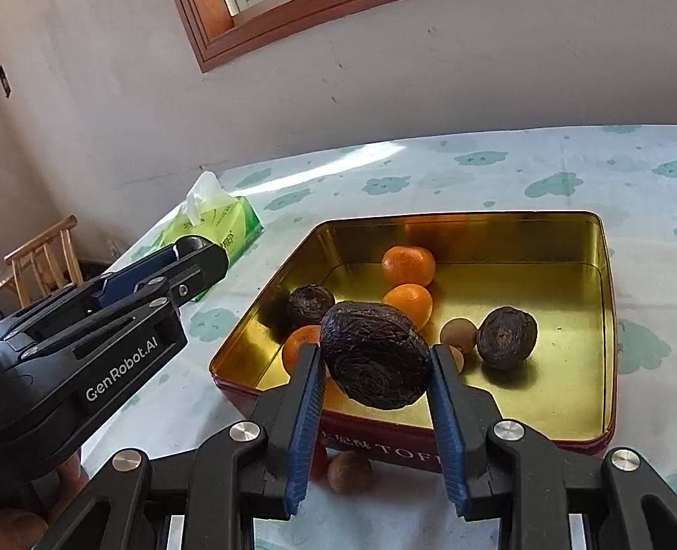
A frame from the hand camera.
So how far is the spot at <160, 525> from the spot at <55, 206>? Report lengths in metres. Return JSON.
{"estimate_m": 2.797}
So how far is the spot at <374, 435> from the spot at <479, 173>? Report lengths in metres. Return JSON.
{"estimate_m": 0.347}
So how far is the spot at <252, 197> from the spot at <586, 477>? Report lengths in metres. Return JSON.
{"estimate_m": 0.606}
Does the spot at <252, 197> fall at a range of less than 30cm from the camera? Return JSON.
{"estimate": false}
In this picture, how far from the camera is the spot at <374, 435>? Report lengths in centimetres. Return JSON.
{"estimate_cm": 18.4}
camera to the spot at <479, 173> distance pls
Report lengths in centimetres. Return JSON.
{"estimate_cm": 43.1}
